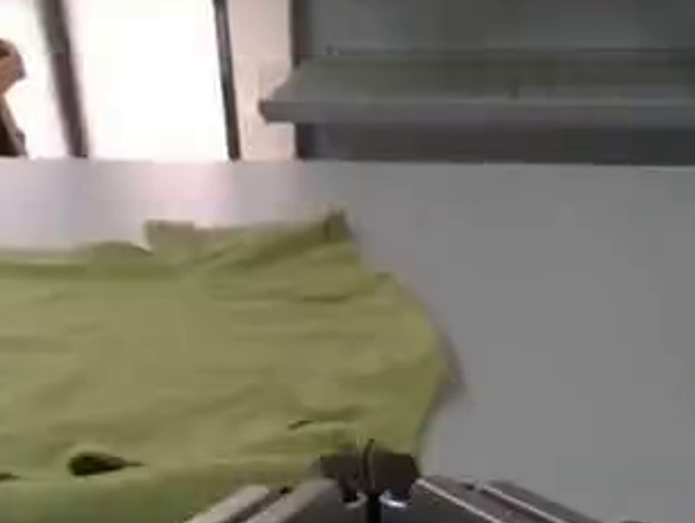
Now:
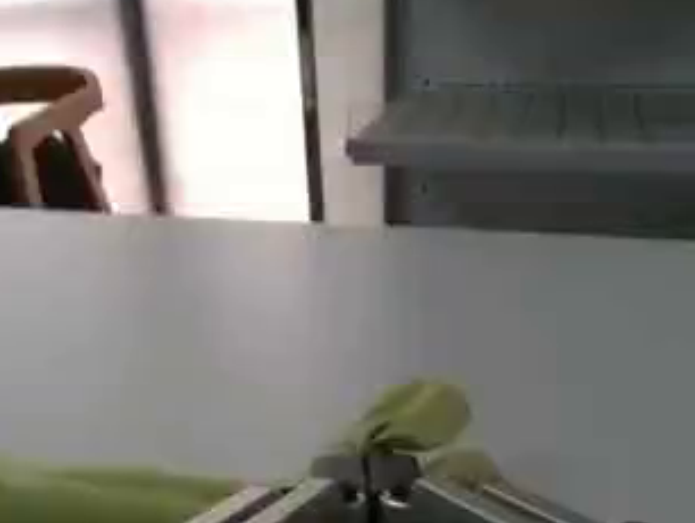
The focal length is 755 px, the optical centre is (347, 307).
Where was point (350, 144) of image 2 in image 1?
[263, 104]
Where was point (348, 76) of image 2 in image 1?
[258, 44]
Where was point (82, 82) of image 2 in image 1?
[4, 54]
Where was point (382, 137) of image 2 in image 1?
[291, 98]
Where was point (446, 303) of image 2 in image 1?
[335, 207]
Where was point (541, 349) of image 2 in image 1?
[400, 230]
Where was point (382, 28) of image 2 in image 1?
[287, 0]
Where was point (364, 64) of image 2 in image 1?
[272, 34]
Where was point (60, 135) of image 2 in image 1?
out of view
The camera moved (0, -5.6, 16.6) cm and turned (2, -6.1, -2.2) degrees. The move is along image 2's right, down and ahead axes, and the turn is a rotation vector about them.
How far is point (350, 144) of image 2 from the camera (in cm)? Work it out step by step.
In image 1: (263, 104)
Lens distortion: small
With the camera's turn undone = (263, 104) rotated by (-2, 6.1, 2.2) degrees = (351, 132)
Disparity in y = 132 - 144 = -12 px
Pixels from centre = 132 - 307 = -175 px
Depth = (focal length × move down - pixels from centre × move ahead) / disparity = (755 × (-5.6) - (-175) × 16.6) / (-12) = (-4228 - (-2905)) / (-12) = -1323 / (-12) = 110.2 cm
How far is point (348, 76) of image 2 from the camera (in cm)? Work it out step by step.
In image 1: (258, 44)
Lens distortion: small
With the camera's turn undone = (258, 44) rotated by (-2, 6.1, 2.2) degrees = (349, 73)
Disparity in y = 73 - 76 = -3 px, too small to triangulate
Estimated depth ≈ 152.1 cm
